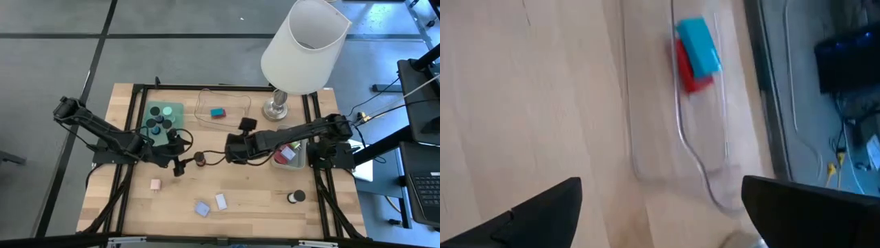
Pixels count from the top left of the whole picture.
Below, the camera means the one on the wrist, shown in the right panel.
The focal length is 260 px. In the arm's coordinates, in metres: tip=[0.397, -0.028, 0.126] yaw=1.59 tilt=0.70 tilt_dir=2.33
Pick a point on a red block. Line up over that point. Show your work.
Red block: pixel (702, 83)
Where the gripper would land: (566, 177)
Error right in the picture ≈ 0.144 m
Error up in the picture ≈ 0.104 m
Picture right, in the arm's axes = (cos(yaw), sin(yaw)) = (cos(1.59), sin(1.59)) = (-0.019, 1.000)
Picture up, in the arm's axes = (-sin(yaw), cos(yaw)) = (-1.000, -0.019)
Move = error right * picture right + error up * picture up = 0.144 * (-0.019, 1.000) + 0.104 * (-1.000, -0.019) = (-0.107, 0.142) m
New position = tip + move = (0.397, -0.028) + (-0.107, 0.142) = (0.290, 0.114) m
Length of the move = sqrt((-0.107)^2 + 0.142^2) = 0.178 m
Lined up to begin with (within 0.02 m)? 0.178 >= 0.02, so no
